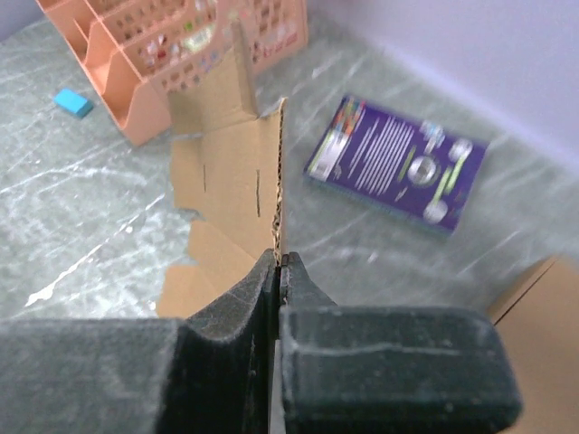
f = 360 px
Which half of the frame is the worse place to drop a tool that must not touch the small blue block at (71,101), right or left?
(A) right (B) left
-> (B)
Which way, leftward or rightward in the camera's view, must the purple book be slid to knock into the small blue block at (71,101)?
(A) leftward (B) rightward
-> (A)
Which direction, left or right, would you tug the purple book to get it farther from the middle of the image?
(A) left (B) right
-> (B)
